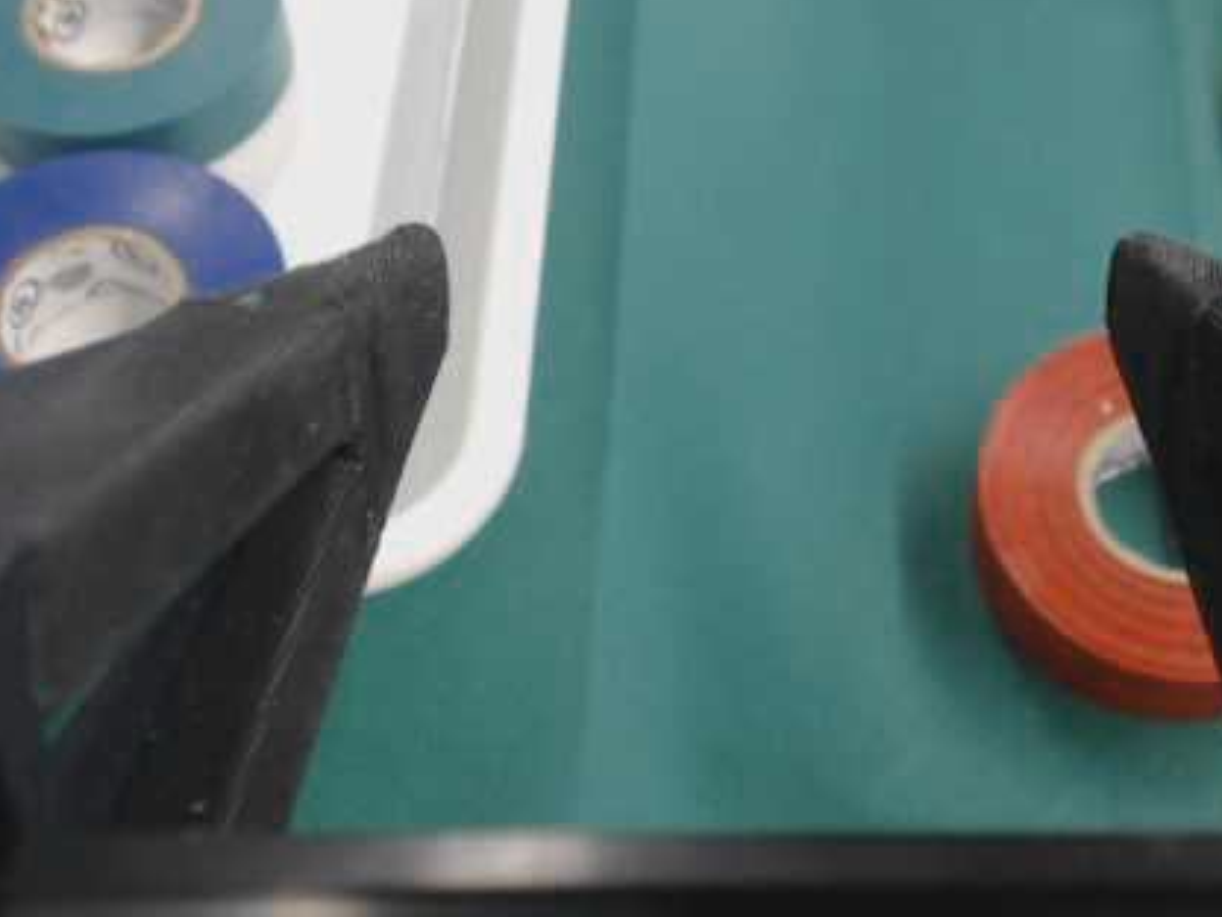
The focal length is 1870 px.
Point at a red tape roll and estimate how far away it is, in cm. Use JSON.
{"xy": [1085, 539], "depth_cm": 34.0}
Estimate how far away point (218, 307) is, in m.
0.132
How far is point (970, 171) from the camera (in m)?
0.414
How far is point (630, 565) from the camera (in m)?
0.351
